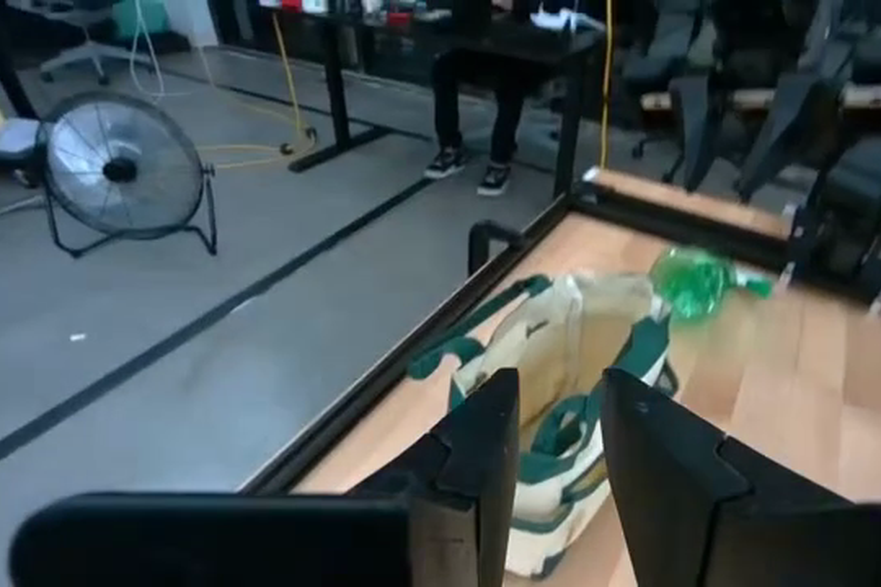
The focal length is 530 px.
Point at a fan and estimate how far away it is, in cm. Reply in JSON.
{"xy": [124, 173], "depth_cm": 202.9}
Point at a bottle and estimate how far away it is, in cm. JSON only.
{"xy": [694, 276], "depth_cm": 57.6}
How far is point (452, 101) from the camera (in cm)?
276.0
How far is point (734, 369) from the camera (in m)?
0.56
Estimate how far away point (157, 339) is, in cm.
177.7
